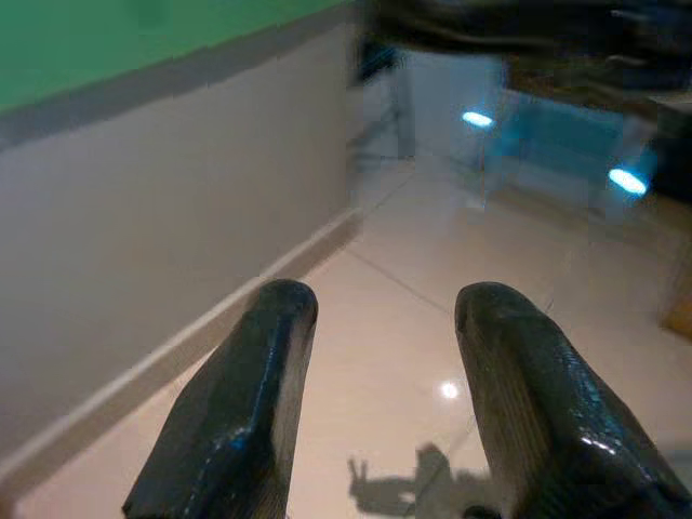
Where along the depth axis is pixel column 453, row 439, counting from the camera? In cm, please.
84.4
Which is closer to the camera if you compare pixel column 43, row 77 and pixel column 340, row 118?
pixel column 43, row 77
What is the Euclidean distance between pixel column 362, row 283 and pixel column 137, row 399? In cm, please.
54.1
How far do you reckon pixel column 245, row 263 is from pixel column 43, row 77? In cm, please.
50.6
Straight-line distance, pixel column 453, row 439 to pixel column 340, row 118? In cm, please.
67.7
Is pixel column 165, row 90 less than 70 cm from the camera?
yes
Of pixel column 362, row 283 and pixel column 245, row 263, which has the smaller depth?
pixel column 245, row 263
